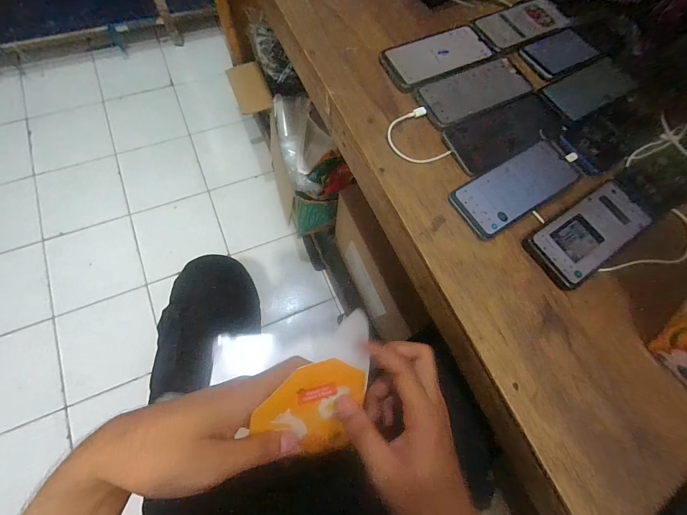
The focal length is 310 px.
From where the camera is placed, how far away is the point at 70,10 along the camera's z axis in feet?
4.646

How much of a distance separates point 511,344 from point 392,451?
0.609ft

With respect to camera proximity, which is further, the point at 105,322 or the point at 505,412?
the point at 105,322

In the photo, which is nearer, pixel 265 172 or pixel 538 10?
pixel 538 10

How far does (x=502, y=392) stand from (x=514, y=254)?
15.8 cm

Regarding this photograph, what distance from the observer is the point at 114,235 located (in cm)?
114.1

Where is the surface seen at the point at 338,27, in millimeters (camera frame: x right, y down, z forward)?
(-8, -365, 488)

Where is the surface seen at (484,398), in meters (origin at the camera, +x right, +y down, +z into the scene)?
(0.162, 0.162, 0.355)

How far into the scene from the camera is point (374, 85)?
17.85 inches

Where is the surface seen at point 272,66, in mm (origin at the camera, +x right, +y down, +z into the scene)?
(-224, -607, 980)

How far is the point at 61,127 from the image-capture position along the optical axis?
128.1 centimetres

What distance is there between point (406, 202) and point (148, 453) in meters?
0.341

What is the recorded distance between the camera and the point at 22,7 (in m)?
1.336

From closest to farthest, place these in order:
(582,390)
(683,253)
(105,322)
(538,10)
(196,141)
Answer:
(582,390) < (683,253) < (538,10) < (105,322) < (196,141)

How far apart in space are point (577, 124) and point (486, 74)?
0.488ft

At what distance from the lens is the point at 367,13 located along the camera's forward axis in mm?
502

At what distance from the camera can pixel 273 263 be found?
1167 millimetres

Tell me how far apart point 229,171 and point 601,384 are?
1.310 m

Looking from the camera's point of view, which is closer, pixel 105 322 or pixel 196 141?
pixel 105 322

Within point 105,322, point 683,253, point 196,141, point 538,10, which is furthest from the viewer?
point 196,141

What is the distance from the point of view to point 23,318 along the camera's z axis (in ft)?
3.339

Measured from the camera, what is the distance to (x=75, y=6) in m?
1.419

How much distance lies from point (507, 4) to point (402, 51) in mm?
247
